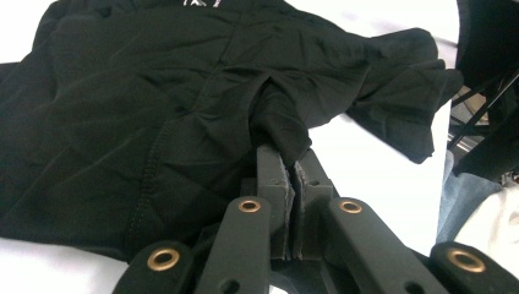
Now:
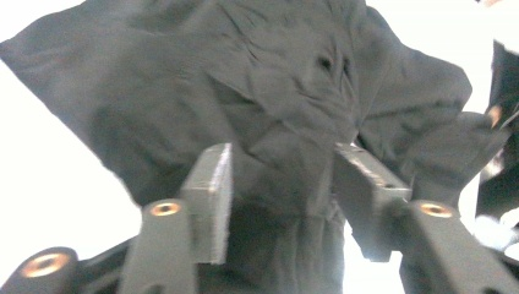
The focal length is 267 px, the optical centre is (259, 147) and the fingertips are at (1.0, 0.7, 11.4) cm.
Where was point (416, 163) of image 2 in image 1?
[383, 107]
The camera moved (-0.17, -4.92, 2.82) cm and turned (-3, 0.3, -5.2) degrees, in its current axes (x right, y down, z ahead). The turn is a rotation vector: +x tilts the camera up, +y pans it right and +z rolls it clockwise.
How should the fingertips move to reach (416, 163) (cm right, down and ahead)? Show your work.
Same point in image 1: (383, 107)
Lens distortion: small
Without the rotation = (383, 107) rotated by (3, -0.3, 5.2) degrees = (386, 104)
Disparity in y = 104 − 163 = -59 px
Pixels from centre = 104 − 147 = -43 px
Depth = (focal length × move down − pixels from centre × move ahead) ÷ disparity = (267 × (-4.92) − (-43) × 2.82) ÷ (-59) = (-1313.64 − (-121.26)) ÷ (-59) = -1192.38 ÷ (-59) = 20.2 cm
Right of the camera = (x − centre x) × depth ÷ focal length = (416 − 259) × 20.2 ÷ 267 = 11.9 cm
Down from the camera = (y − centre y) × depth ÷ focal length = (163 − 147) × 20.2 ÷ 267 = 1.2 cm
From the fingertips = (right, down, depth) − fingertips = (11.9, 1.2, 20.2) − (1.0, 0.7, 11.4) = (10.9, 0.5, 8.8) cm
If I closed now, would that point be between the fingertips? no
